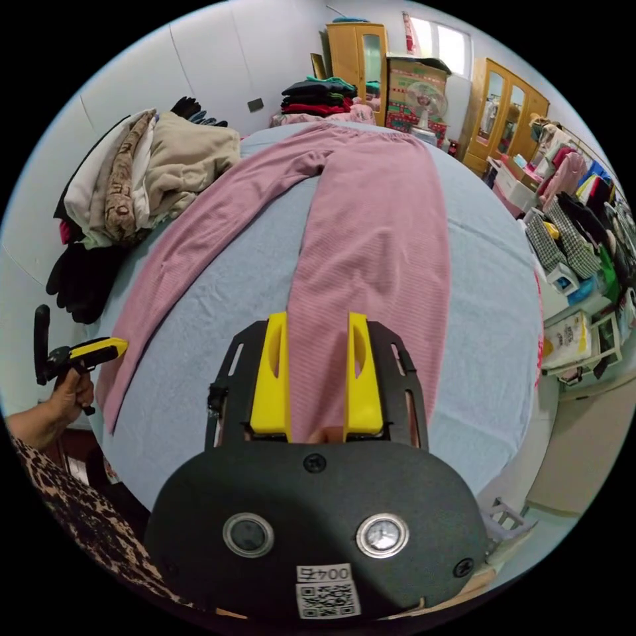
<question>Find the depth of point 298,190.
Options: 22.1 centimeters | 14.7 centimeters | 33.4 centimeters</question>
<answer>33.4 centimeters</answer>
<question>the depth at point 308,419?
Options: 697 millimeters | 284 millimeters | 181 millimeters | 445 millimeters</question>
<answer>181 millimeters</answer>
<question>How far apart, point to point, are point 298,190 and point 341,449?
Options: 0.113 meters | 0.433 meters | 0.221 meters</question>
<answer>0.433 meters</answer>
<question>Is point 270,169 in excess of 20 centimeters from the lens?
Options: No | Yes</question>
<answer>Yes</answer>
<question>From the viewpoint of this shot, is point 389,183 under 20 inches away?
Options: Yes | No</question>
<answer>Yes</answer>
